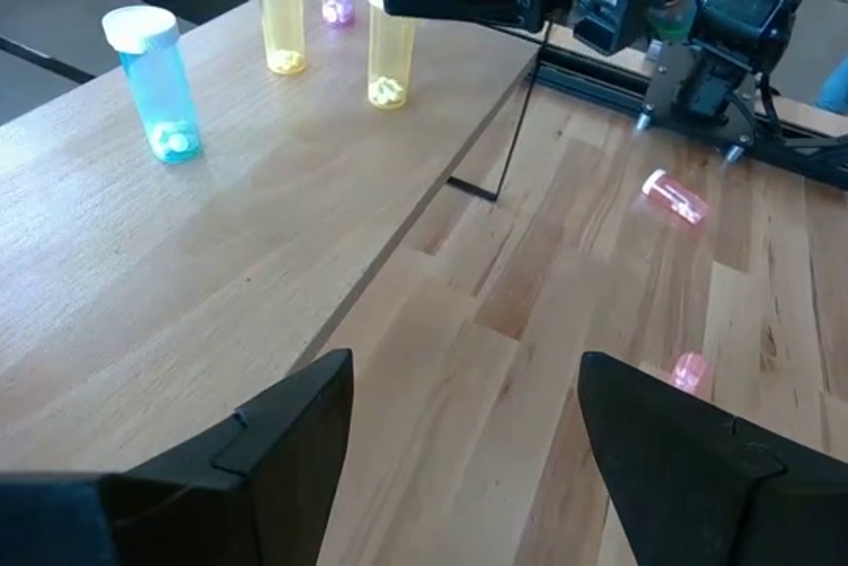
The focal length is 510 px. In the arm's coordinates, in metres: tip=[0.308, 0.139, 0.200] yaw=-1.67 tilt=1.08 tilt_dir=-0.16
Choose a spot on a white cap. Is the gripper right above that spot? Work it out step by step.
White cap: pixel (138, 25)
Going straight down, the gripper lands: below the image
Gap right in the image: about -0.124 m
Gap up in the image: about 0.148 m
Image right, in the arm's axes = (cos(yaw), sin(yaw)) = (cos(-1.67), sin(-1.67)) = (-0.099, -0.995)
Image up, in the arm's axes = (-sin(yaw), cos(yaw)) = (0.995, -0.099)
Move = gap right * image right + gap up * image up = -0.124 * (-0.099, -0.995) + 0.148 * (0.995, -0.099) = (0.160, 0.109) m
Goal = tip + move = (0.308, 0.139) + (0.160, 0.109) = (0.468, 0.248) m
Distance to move = sqrt(0.160^2 + 0.109^2) = 0.194 m
Lined up (within 0.02 m)? 0.194 >= 0.02, so no
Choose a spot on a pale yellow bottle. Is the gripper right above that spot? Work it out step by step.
Pale yellow bottle: pixel (390, 44)
Going straight down, the gripper lands: below the image
Gap right in the image: about -0.029 m
Gap up in the image: about 0.208 m
Image right, in the arm's axes = (cos(yaw), sin(yaw)) = (cos(-1.67), sin(-1.67)) = (-0.099, -0.995)
Image up, in the arm's axes = (-sin(yaw), cos(yaw)) = (0.995, -0.099)
Move = gap right * image right + gap up * image up = -0.029 * (-0.099, -0.995) + 0.208 * (0.995, -0.099) = (0.210, 0.008) m
Goal = tip + move = (0.308, 0.139) + (0.210, 0.008) = (0.518, 0.147) m
Distance to move = sqrt(0.210^2 + 0.008^2) = 0.210 m
Lined up (within 0.02 m)? 0.210 >= 0.02, so no
